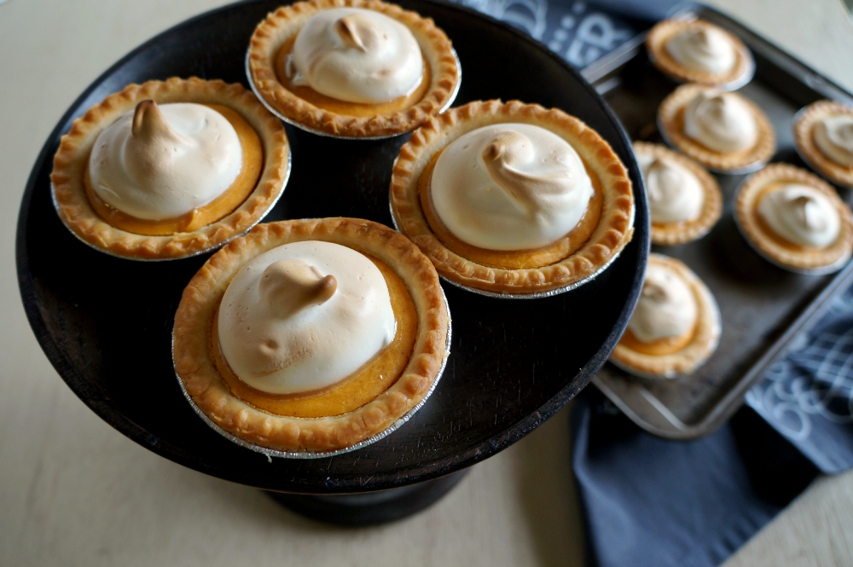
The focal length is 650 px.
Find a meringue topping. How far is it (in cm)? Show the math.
Pixel: (304, 317)
Edges: (221, 346), (386, 288)
Apparent span = √((386 - 221)² + (346 - 288)²) = 175 px
True span ≈ 5.1 cm
Depth = focal length · true span / apparent span = 650 · 5.1 / 175 = 18.9 cm
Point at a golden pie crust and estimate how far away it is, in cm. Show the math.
Pixel: (309, 428)
Edges: (176, 367), (444, 308)
Apparent span = √((444 - 176)² + (367 - 308)²) = 274 px
True span ≈ 8.2 cm
Depth = focal length · true span / apparent span = 650 · 8.2 / 274 = 19.5 cm
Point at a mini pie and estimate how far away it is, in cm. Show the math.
Pixel: (311, 333)
Edges: (176, 361), (444, 305)
Apparent span = √((444 - 176)² + (361 - 305)²) = 274 px
True span ≈ 8.1 cm
Depth = focal length · true span / apparent span = 650 · 8.1 / 274 = 19.2 cm
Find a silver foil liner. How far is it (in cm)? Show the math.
Pixel: (315, 454)
Edges: (212, 428), (430, 395)
Apparent span = √((430 - 212)² + (428 - 395)²) = 220 px
True span ≈ 6.2 cm
Depth = focal length · true span / apparent span = 650 · 6.2 / 220 = 18.3 cm
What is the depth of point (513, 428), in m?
0.192
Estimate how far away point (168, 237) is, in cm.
21.4
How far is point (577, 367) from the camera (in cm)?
20.5
